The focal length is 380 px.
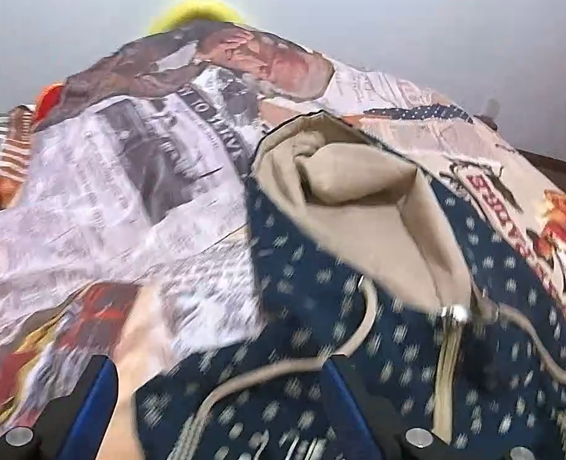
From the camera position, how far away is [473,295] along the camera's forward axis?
25.4 centimetres

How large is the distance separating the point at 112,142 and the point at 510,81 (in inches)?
67.49

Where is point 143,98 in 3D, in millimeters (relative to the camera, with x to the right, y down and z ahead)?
(-166, -166, 428)

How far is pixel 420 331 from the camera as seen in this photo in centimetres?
25.2

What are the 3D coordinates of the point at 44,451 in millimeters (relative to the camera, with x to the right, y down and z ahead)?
(-48, 46, 57)

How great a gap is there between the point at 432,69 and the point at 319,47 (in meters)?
0.483

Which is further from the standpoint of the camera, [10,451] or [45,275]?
[45,275]

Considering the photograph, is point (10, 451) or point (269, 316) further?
point (269, 316)

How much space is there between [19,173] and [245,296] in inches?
20.79

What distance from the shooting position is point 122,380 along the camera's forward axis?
23.7 centimetres

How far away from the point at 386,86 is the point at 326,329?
1.492 feet

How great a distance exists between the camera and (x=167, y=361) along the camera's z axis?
25.3 cm

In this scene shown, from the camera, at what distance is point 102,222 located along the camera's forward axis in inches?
13.42

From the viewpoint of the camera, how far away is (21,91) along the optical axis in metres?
1.105

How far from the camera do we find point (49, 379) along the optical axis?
8.66 inches

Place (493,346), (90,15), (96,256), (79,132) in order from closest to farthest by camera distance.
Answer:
1. (493,346)
2. (96,256)
3. (79,132)
4. (90,15)

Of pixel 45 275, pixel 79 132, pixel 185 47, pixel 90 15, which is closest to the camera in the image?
pixel 45 275

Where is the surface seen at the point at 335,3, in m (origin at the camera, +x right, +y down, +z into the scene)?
(0.210, -0.778, 1.133)

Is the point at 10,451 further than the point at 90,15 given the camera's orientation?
No

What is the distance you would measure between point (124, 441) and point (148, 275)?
15.0cm

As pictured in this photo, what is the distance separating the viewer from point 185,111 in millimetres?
430

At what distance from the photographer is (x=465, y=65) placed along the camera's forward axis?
134.9 cm

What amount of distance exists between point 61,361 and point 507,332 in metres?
0.338
